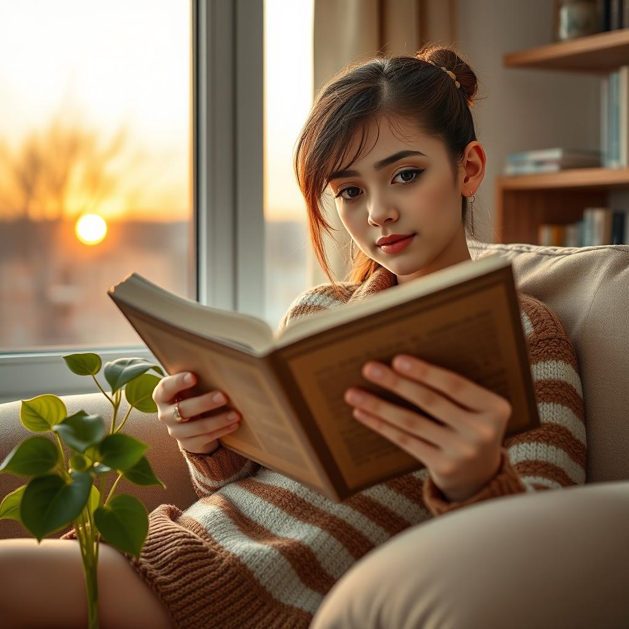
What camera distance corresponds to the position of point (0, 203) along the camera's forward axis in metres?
1.89

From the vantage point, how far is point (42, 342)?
1995mm

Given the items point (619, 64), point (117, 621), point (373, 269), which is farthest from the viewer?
point (619, 64)

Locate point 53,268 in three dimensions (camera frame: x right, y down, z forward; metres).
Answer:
(-0.67, -0.12, 1.99)

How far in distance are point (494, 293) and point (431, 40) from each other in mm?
1671

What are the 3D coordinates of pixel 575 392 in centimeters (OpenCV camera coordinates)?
(36, 11, 106)

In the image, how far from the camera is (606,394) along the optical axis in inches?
42.4

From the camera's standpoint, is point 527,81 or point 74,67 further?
point 527,81

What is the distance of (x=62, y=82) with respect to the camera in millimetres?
1955

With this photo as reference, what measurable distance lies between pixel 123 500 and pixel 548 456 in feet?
1.70

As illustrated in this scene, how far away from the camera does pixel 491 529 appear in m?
0.64

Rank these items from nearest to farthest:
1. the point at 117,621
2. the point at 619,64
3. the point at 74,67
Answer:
the point at 117,621
the point at 74,67
the point at 619,64

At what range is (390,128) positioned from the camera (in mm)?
1148

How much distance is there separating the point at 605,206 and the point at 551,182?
17.6 inches

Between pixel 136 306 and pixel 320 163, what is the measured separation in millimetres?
466

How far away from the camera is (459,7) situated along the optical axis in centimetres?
234

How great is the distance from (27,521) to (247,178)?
1552mm

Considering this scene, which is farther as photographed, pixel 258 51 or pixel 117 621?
pixel 258 51

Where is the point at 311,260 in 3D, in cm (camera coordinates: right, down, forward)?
(-1, -15, 212)

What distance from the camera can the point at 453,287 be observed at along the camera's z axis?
2.15 feet

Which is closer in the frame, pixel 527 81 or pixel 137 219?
pixel 137 219

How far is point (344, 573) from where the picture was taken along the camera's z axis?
3.30 ft

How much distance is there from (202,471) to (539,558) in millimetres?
637
